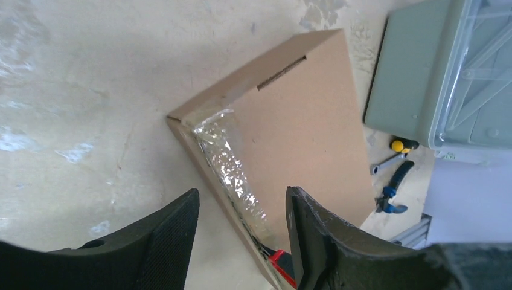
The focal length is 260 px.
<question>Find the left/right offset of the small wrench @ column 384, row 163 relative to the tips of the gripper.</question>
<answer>24.9 cm to the right.</answer>
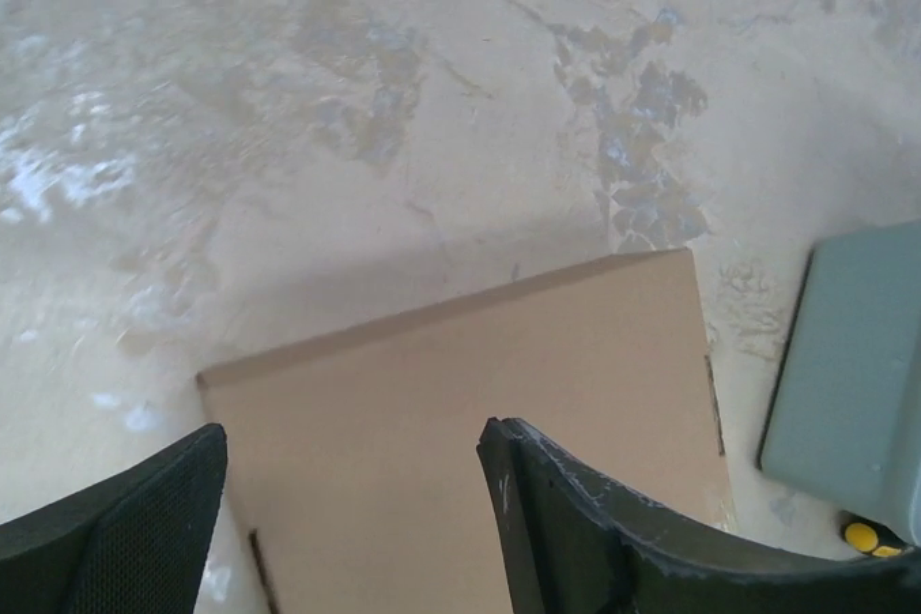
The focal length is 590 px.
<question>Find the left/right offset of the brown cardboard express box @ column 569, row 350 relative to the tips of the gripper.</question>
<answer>9.3 cm to the right.</answer>
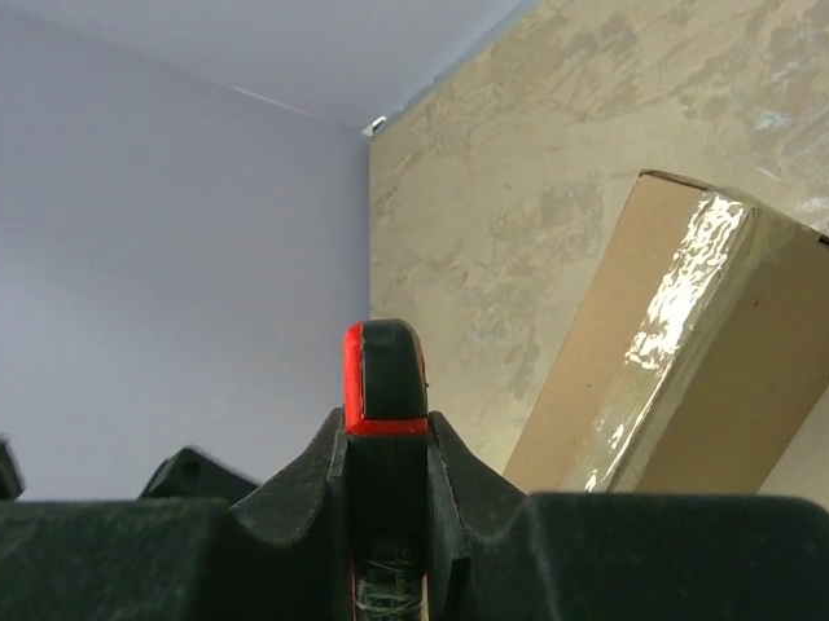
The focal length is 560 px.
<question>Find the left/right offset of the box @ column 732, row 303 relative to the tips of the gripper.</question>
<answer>14.5 cm to the right.</answer>
